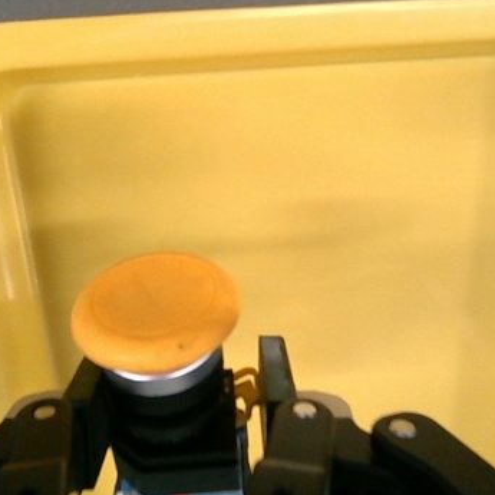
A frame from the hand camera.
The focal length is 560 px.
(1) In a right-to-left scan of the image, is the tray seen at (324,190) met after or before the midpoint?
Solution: Before
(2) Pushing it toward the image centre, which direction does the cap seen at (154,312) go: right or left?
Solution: Right
